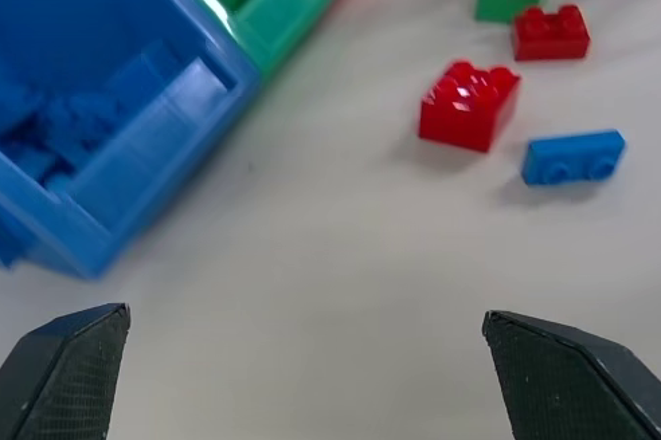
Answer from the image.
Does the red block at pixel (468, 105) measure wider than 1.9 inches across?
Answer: no
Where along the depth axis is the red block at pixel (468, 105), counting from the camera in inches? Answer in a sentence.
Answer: In camera coordinates, the red block at pixel (468, 105) has a depth of 8.4 inches.
